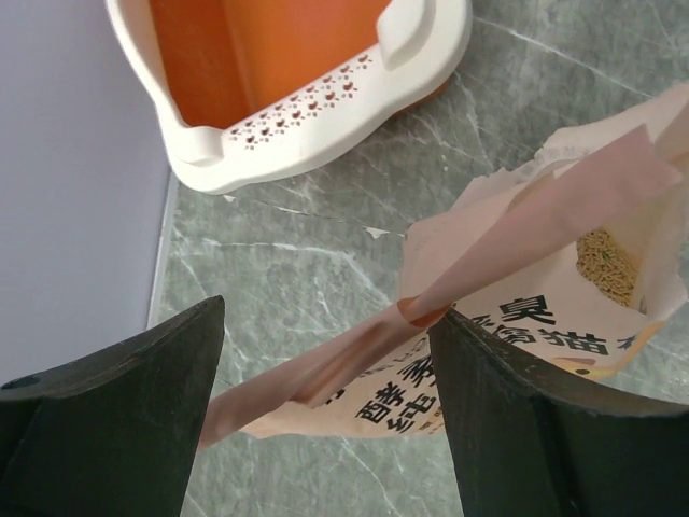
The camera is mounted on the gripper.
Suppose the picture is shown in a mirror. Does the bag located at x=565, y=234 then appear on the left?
yes
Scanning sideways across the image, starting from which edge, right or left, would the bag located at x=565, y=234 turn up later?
left
